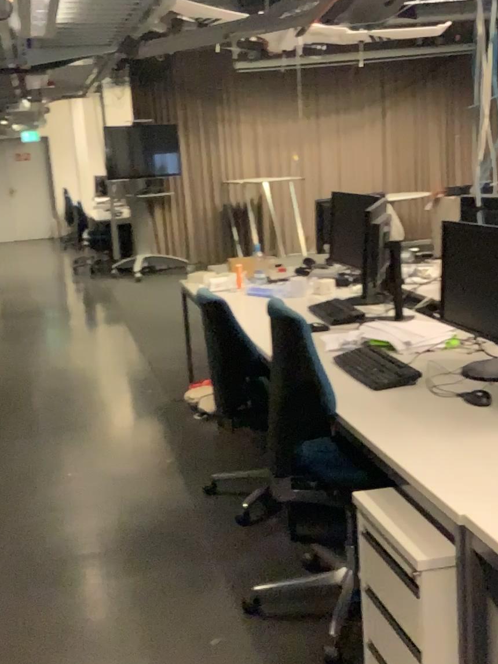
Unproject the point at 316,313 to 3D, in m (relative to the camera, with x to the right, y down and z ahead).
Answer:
(0.31, -0.08, 4.27)

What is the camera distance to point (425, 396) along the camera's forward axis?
2911mm

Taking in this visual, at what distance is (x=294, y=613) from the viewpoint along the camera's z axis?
2982mm

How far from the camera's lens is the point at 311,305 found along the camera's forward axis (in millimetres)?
4500

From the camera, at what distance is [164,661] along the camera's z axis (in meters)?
2.81

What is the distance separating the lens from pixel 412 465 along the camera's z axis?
2316 millimetres

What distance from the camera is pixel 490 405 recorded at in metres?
2.80

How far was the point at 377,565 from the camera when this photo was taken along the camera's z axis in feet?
7.73

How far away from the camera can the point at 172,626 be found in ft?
9.92

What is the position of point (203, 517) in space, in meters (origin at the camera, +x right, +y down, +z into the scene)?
(-0.19, 0.79, 3.93)

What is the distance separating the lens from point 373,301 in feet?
14.9
